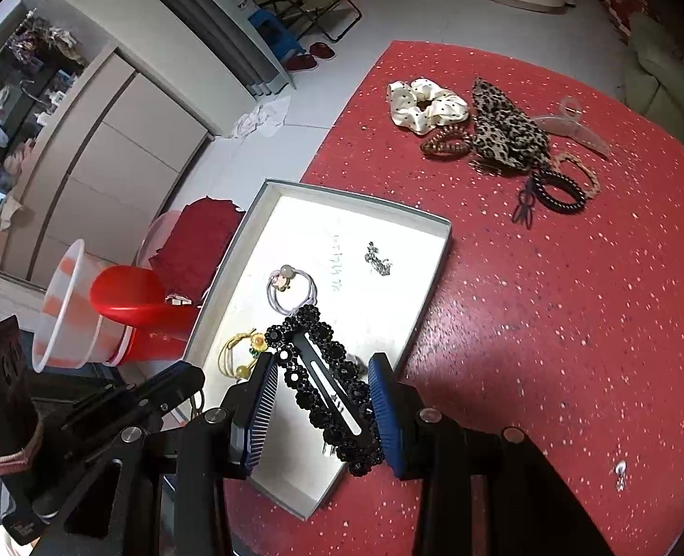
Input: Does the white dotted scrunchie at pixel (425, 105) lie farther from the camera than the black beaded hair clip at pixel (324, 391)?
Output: Yep
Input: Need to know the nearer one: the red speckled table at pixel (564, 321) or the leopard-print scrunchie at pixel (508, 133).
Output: The red speckled table
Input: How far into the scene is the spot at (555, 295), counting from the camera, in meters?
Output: Around 0.206 m
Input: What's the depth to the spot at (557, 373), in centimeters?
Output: Around 18.8 cm
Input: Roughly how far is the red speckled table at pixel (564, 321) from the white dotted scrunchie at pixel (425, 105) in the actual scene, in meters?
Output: Around 0.271 m
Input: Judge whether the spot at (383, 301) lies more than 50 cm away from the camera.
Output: Nope
